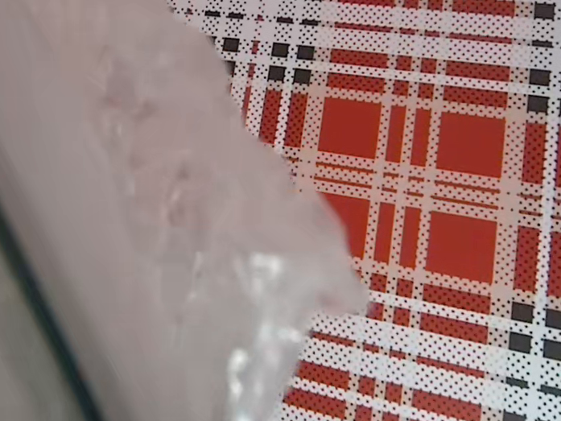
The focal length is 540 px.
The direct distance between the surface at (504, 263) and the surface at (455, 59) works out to 23.6 centimetres.
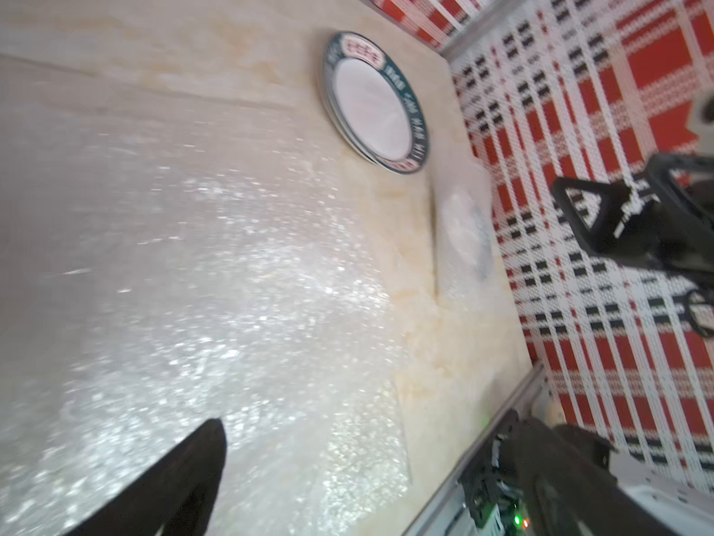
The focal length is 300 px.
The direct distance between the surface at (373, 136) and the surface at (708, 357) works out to 67.7 centimetres.
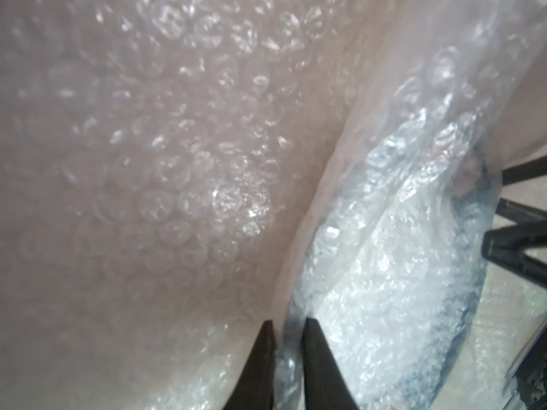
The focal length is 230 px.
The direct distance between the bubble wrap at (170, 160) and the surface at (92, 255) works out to 4.1 centimetres.
